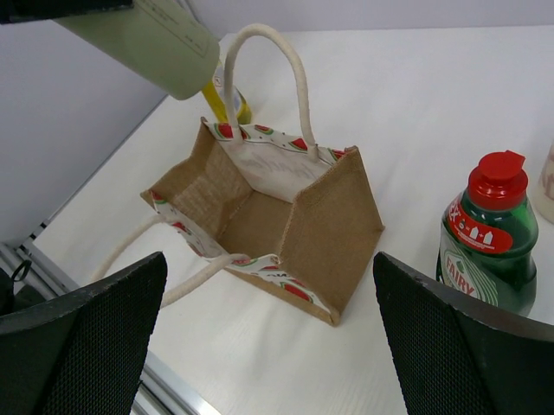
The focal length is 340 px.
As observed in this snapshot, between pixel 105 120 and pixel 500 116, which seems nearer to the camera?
pixel 500 116

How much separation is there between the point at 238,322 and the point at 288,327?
2.65 inches

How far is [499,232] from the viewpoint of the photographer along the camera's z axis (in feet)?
0.67

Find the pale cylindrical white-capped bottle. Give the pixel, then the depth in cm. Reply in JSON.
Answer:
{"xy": [147, 43], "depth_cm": 26.6}

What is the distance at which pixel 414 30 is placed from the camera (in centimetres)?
63.0

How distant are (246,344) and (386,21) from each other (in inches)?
25.03

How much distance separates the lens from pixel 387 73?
23.18 inches

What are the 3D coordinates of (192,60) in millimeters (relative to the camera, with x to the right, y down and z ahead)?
(-75, -133, 299)

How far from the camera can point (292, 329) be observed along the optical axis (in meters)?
0.39

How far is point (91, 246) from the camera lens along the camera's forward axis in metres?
0.61

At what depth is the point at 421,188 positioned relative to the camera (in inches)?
17.11

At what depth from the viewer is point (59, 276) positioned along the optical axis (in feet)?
1.97

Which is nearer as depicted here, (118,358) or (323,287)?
(118,358)

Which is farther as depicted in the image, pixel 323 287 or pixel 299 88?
pixel 323 287

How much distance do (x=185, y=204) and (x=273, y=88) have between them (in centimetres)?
38.1

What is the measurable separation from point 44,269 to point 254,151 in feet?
1.61

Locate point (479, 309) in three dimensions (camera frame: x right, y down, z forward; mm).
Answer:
(51, 25, 85)

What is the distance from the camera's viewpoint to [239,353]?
39.8 cm
